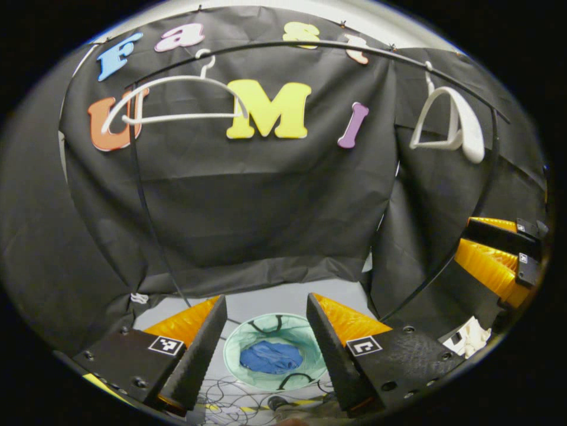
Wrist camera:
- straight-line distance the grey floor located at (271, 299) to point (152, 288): 75.6 cm
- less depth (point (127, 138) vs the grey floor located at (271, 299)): Point (127, 138)
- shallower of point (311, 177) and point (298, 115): Point (298, 115)
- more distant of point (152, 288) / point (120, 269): Point (152, 288)
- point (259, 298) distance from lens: 104.3 cm
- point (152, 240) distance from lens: 77.0 cm
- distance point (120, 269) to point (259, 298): 88.1 cm
